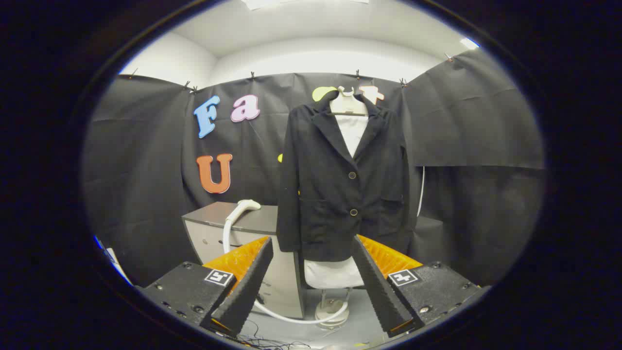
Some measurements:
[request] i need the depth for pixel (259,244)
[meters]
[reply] 0.12 m from the camera.
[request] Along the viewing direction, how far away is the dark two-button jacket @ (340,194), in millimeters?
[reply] About 467 mm.
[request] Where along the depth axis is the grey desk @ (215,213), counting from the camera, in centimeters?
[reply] About 59 cm.
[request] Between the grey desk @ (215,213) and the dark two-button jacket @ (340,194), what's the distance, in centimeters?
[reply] It's about 56 cm.
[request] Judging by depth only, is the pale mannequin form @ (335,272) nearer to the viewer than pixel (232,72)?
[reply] Yes.
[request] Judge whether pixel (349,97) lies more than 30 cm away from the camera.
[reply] Yes.
